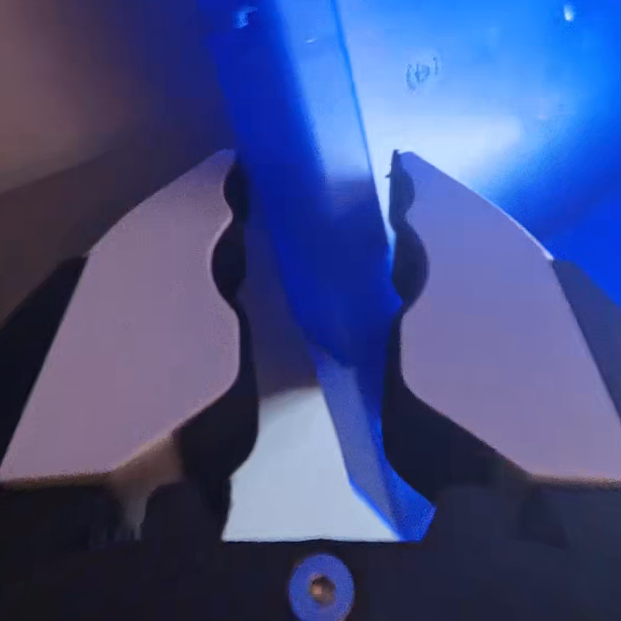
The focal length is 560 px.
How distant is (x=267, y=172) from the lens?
4.50 inches

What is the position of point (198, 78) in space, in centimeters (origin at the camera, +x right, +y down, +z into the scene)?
(-2.8, -5.8, 13.1)

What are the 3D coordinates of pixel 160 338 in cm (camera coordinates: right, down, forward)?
(-2.1, 0.3, 8.2)

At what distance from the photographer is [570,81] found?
0.660ft

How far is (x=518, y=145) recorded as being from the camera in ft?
0.648

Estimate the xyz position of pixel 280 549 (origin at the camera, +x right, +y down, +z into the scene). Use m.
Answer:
(-0.003, 0.021, 0.058)

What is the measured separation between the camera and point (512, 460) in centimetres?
6.8

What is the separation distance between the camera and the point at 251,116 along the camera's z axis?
10.7 centimetres

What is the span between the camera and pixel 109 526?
6.9 cm

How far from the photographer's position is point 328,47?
0.301ft

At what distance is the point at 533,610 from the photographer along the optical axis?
0.054 meters

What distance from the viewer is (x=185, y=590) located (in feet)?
0.184
